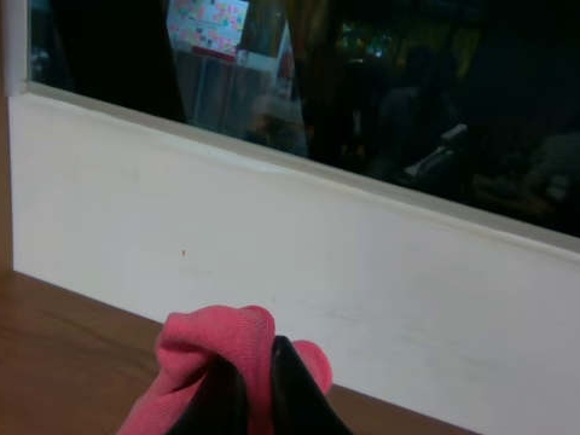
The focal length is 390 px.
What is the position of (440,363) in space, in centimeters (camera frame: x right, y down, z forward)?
(25.6, 25.0, 69.2)

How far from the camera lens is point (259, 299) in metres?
0.703

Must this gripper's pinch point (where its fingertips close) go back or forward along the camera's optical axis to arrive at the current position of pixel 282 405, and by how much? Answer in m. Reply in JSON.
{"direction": "back", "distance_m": 0.032}

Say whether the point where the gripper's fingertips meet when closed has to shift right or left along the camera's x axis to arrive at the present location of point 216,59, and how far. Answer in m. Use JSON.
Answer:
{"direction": "left", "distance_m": 0.108}

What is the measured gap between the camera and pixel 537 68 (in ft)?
1.856

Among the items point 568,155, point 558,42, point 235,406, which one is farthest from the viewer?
point 568,155

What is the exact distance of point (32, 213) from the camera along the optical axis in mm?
717

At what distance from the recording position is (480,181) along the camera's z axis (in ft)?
2.061

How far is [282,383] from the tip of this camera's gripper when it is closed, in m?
0.027

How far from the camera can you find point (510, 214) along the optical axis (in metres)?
0.640

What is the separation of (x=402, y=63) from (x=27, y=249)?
0.770 m

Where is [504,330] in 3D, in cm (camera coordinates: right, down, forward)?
(34.2, 18.1, 65.2)

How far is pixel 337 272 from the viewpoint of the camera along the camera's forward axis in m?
0.661

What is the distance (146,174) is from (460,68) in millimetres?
512

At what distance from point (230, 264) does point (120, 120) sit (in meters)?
0.305

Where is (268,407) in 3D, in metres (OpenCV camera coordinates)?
(-0.004, 0.039, 0.080)

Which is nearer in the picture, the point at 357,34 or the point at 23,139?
the point at 357,34

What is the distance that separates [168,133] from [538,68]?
1.793ft

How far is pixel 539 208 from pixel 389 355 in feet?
1.110

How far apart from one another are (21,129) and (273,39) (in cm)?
47.2

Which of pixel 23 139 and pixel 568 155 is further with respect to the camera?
pixel 23 139

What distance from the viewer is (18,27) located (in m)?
0.608

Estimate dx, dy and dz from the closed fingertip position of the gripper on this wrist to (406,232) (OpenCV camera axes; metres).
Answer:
(0.186, -0.011, 0.525)

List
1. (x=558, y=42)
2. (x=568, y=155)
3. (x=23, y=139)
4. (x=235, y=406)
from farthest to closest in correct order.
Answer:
(x=23, y=139) → (x=568, y=155) → (x=558, y=42) → (x=235, y=406)

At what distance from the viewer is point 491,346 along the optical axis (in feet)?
2.186

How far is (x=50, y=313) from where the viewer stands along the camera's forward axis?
696 millimetres
